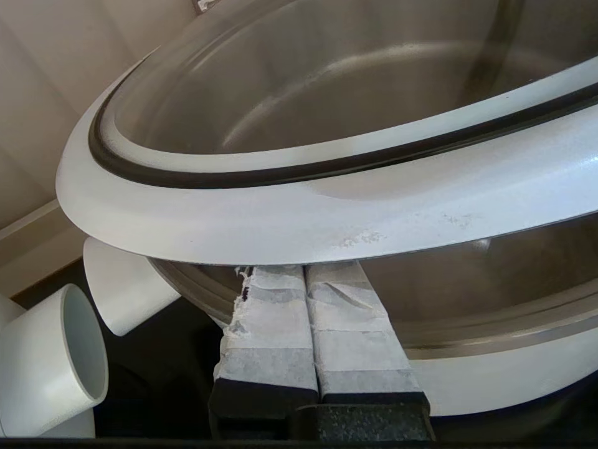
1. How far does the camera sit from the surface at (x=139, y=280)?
21.1 centimeters
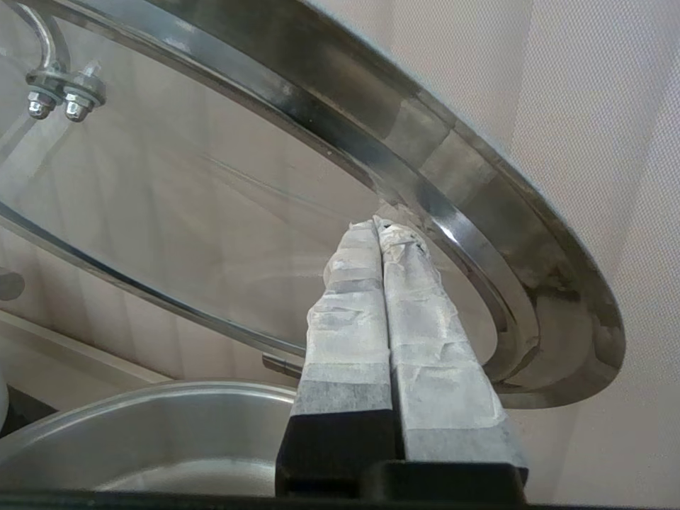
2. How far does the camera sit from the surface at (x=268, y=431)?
35.4 centimeters
